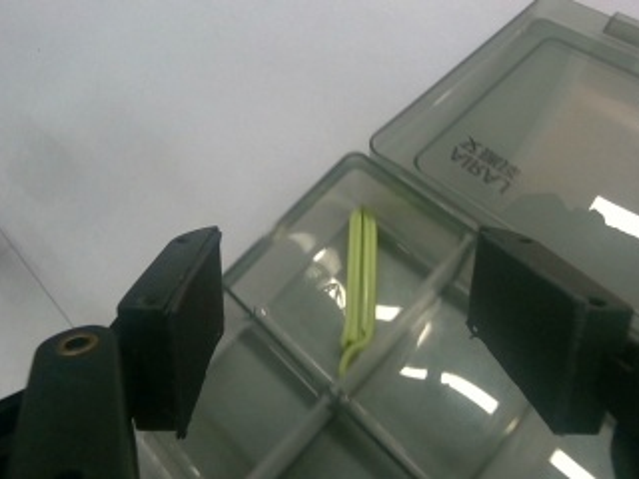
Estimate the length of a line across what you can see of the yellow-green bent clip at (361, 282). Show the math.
Real size: about 5.8 cm
Endpoints: (356, 357), (366, 211)
Size in the image = sqrt((366 - 356)^2 + (357 - 211)^2) = 146 px
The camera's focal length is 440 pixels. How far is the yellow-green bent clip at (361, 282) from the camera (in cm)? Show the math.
Depth = focal length * real size / size in the image = 440 * 5.8 / 146 = 17.5 cm
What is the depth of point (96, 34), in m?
0.26
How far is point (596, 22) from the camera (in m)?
0.21
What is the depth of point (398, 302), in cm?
16.8
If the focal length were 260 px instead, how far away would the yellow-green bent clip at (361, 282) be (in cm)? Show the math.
Depth = focal length * real size / size in the image = 260 * 5.8 / 146 = 10.3 cm
